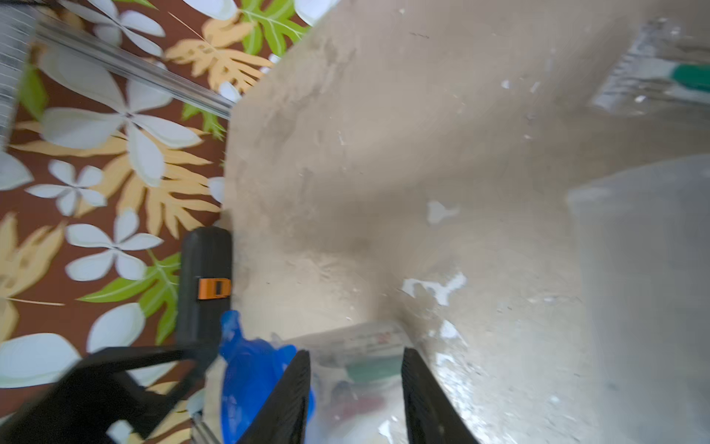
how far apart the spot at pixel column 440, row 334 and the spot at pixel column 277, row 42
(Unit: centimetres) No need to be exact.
Looks like 56 cm.
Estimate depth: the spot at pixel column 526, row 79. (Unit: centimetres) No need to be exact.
20 cm from the camera.
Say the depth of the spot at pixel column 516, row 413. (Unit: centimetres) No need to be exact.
18 cm or so.
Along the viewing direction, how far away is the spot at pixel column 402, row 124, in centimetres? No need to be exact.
27 cm or so.
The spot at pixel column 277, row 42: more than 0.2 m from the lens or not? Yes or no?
yes
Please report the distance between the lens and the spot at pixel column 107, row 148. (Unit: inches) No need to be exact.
21 in, roughly.
